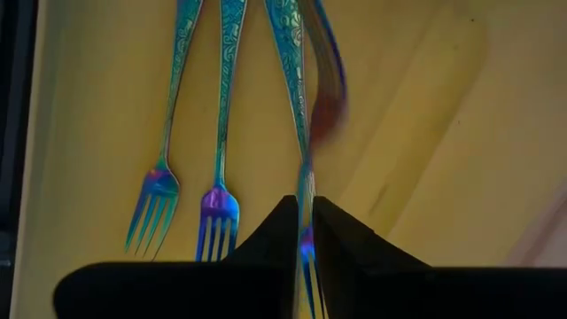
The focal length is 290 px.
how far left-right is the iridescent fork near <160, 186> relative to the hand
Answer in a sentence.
That's 8.6 cm to the left.
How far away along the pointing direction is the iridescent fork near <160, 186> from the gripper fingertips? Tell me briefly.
Close to 6.1 cm.
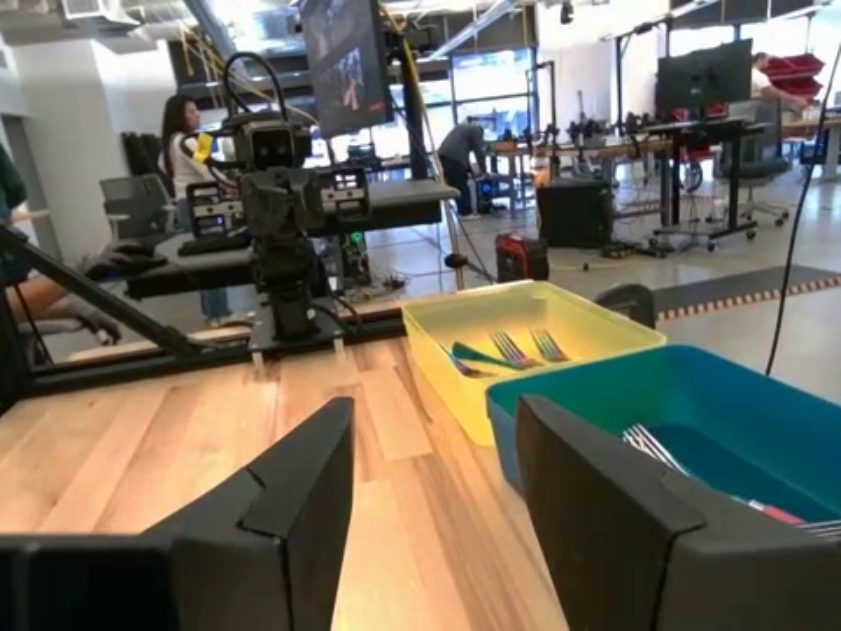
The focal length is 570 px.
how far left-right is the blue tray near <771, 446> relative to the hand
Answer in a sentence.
That's 25.5 cm to the right.
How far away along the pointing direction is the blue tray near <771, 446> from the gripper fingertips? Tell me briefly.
Close to 24.0 cm.
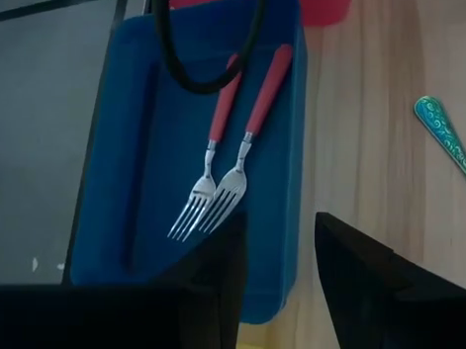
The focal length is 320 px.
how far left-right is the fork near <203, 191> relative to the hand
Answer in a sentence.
That's 6.4 cm to the left.
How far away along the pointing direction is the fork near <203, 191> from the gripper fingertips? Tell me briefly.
Close to 18.4 cm.
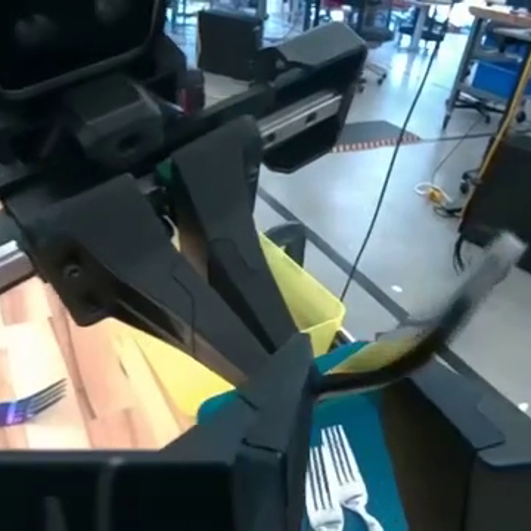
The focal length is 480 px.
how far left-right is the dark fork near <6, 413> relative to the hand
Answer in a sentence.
That's 26.5 cm to the left.
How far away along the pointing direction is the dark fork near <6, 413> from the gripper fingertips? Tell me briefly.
Close to 24.1 cm.
